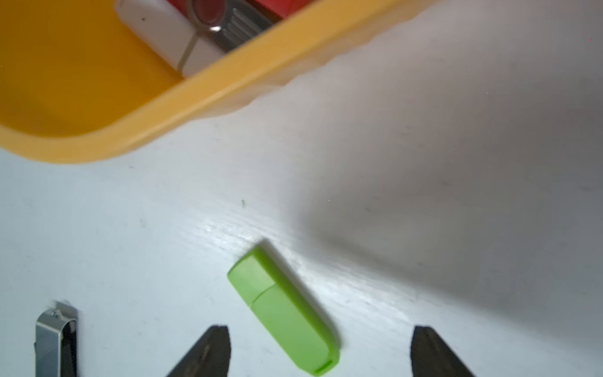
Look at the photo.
**Give the depth of the point at column 457, row 345 relative to the camera.**
12cm

**What distance is there between the point at column 438, row 40 and the point at column 379, row 287?**
9cm

**Which has the lower depth value, the point at column 537, row 79 or the point at column 379, row 287?**
the point at column 537, row 79

**Q: distance between the point at column 509, row 38 and the point at column 457, row 345?**
11cm

**For this image, determine the depth of the point at column 438, row 40.**
10cm

**Tell me if the point at column 411, row 286 is beyond 9cm from the camera.**
yes

**Guess how far the point at column 509, row 38 is from the lens.**
9cm

